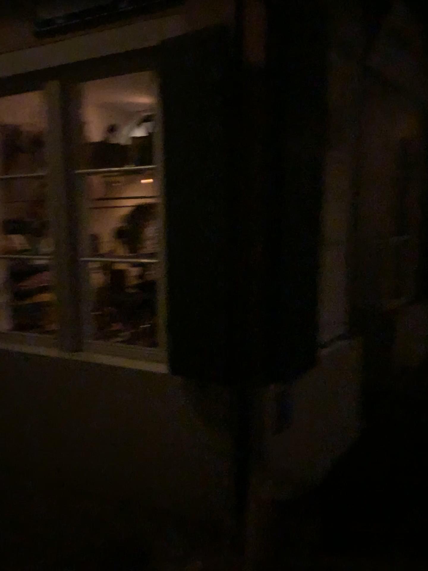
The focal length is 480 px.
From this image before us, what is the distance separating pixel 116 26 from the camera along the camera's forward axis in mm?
2316

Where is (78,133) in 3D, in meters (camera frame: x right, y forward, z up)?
(-0.73, 2.59, 0.79)

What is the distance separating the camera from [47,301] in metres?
3.10

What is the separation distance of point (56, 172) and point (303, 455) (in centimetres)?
202

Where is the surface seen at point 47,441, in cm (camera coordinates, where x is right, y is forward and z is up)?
(-98, 282, -96)

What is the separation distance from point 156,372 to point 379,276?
218 centimetres

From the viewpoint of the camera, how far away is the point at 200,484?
7.76 ft

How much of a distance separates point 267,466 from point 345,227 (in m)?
1.64

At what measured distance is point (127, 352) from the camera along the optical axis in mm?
2602

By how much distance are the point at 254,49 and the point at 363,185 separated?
185 centimetres

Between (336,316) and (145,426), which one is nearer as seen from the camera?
(145,426)

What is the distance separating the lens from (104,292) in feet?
9.43

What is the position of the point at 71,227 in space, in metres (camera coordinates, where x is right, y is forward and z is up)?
(-0.78, 2.63, 0.29)

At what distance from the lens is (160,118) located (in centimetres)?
220

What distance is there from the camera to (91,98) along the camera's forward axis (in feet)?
13.7

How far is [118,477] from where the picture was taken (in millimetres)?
2602

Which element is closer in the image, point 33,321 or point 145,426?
point 145,426

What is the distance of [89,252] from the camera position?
273 cm

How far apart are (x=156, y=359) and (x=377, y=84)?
242 centimetres

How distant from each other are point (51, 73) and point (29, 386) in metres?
1.78
